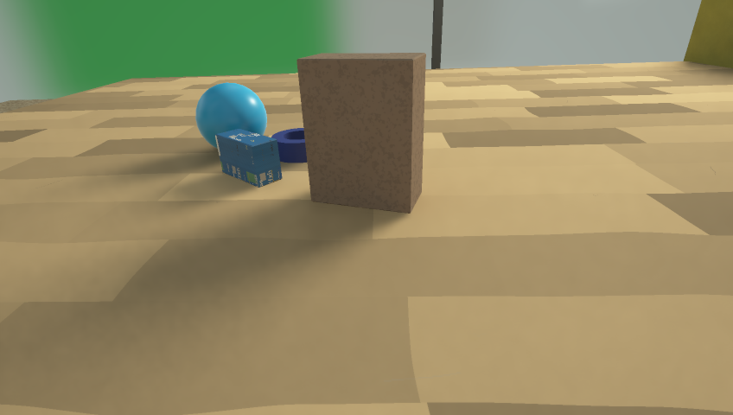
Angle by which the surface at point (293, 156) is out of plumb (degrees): 0
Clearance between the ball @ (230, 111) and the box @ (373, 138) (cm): 10.7
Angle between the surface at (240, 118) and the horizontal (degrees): 79
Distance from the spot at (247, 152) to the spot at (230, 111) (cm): 7.5
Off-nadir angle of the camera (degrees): 64
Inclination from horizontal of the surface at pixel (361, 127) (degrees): 90
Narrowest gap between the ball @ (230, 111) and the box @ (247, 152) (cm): 1.7
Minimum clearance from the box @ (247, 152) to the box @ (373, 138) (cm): 4.3
